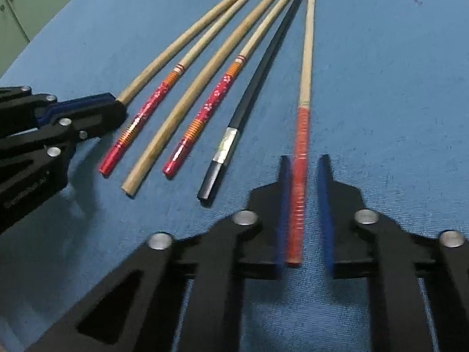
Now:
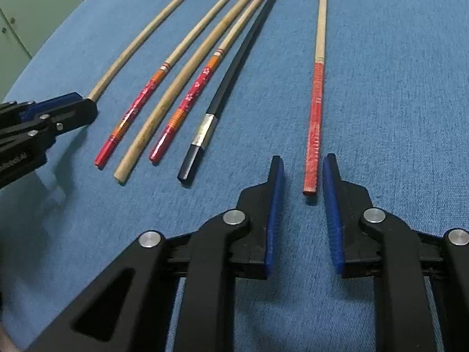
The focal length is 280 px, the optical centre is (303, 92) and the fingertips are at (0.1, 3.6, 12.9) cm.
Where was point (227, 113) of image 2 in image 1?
[249, 129]
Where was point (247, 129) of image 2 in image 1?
[271, 149]
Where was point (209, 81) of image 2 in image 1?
[229, 90]
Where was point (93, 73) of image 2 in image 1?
[95, 69]
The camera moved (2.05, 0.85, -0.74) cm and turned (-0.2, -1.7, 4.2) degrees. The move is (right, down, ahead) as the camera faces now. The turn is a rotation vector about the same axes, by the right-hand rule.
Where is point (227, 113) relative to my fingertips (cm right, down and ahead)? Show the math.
Match in image 1: (249, 129)
Lens distortion: small
With the camera's turn undone = (249, 129) rotated by (0.2, 1.7, -4.2) degrees = (260, 131)
Parallax in x = 260 - 227 = 33 px
Pixels from centre = 260 - 303 = -43 px
Depth = (focal length × move right - pixels from centre × move ahead) / parallax = (280 × 2.05 - (-43) × (-0.74)) / 33 = (574 - 31.82) / 33 = 542.18 / 33 = 16.4 cm
Right of the camera ≈ -4.6 cm
Down from the camera ≈ 1.3 cm
From the fingertips = (right, down, depth) - fingertips = (-4.6, 1.3, 16.4) - (0.1, 3.6, 12.9) = (-4.7, -2.3, 3.5) cm
Would the fingertips close on that exact spot? no
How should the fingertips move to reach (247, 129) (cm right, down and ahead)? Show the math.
Match in image 1: (271, 149)
Lens distortion: small
With the camera's turn undone = (271, 149) rotated by (0.2, 1.7, -4.2) degrees = (284, 150)
Parallax in x = 284 - 247 = 37 px
Pixels from centre = 284 - 303 = -19 px
Depth = (focal length × move right - pixels from centre × move ahead) / parallax = (280 × 2.05 - (-19) × (-0.74)) / 37 = (574 - 14.06) / 37 = 559.94 / 37 = 15.1 cm
Right of the camera = (x - centre x) × depth / focal length = (247 - 303) × 15.1 / 280 = -3.0 cm
Down from the camera = (y - centre y) × depth / focal length = (129 - 92) × 15.1 / 280 = 2.0 cm
From the fingertips = (right, down, depth) - fingertips = (-3.0, 2.0, 15.1) - (0.1, 3.6, 12.9) = (-3.1, -1.6, 2.2) cm
Would the fingertips close on that exact spot? no
